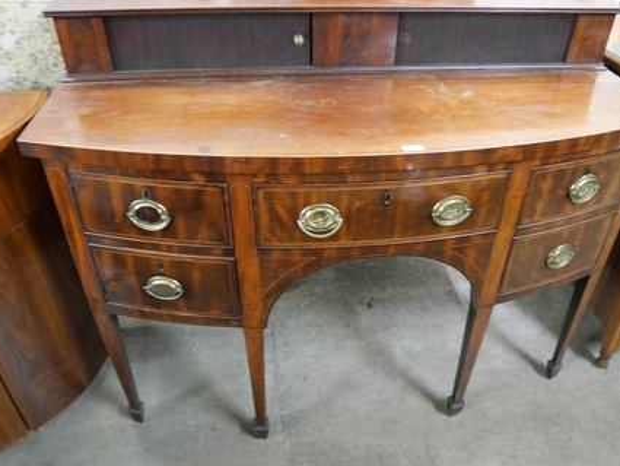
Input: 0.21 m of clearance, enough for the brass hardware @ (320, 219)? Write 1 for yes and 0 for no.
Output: 1
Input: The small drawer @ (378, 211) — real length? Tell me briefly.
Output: Roughly 0.49 m.
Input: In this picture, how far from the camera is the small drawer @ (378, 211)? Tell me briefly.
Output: It's about 1.47 m away.
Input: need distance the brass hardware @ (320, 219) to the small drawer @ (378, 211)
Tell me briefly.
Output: Best guess: 0.12 m.
